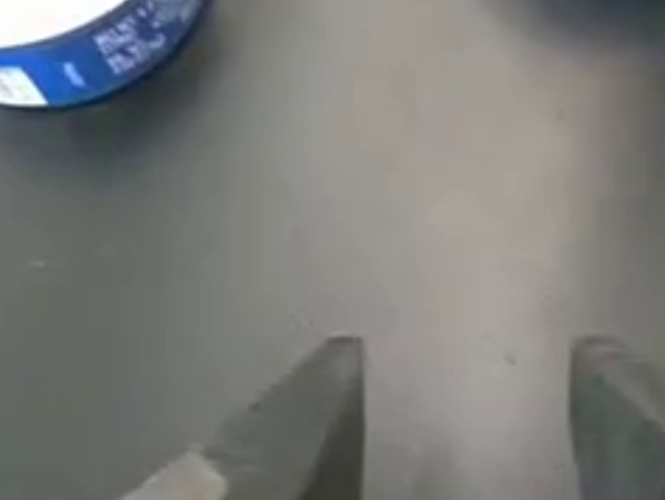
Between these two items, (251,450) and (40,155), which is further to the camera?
(40,155)

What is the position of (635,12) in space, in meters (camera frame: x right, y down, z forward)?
(0.080, -0.063, 0.233)

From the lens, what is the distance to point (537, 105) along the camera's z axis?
0.742 feet

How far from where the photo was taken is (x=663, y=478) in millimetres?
78

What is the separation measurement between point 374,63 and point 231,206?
0.171ft

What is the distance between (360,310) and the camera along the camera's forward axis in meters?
0.212

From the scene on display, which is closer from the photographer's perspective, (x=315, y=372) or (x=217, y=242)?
(x=315, y=372)

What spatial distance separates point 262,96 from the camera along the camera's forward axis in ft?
0.748

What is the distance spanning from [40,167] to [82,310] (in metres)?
0.038

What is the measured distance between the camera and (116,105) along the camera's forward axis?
228 millimetres

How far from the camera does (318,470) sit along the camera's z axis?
0.077 meters

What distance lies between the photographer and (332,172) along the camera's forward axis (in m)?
0.222

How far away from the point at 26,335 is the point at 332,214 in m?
0.075

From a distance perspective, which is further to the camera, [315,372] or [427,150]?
[427,150]

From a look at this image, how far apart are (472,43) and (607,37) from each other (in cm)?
3.5

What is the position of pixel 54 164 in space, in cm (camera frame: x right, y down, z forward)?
(-6.7, -2.1, 22.4)

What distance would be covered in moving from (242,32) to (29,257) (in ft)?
0.251

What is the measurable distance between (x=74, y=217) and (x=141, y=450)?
0.057 meters

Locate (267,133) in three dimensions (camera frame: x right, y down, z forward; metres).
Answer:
(-0.016, -0.029, 0.225)

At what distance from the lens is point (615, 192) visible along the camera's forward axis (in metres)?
0.219

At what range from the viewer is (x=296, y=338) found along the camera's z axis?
21.1 cm
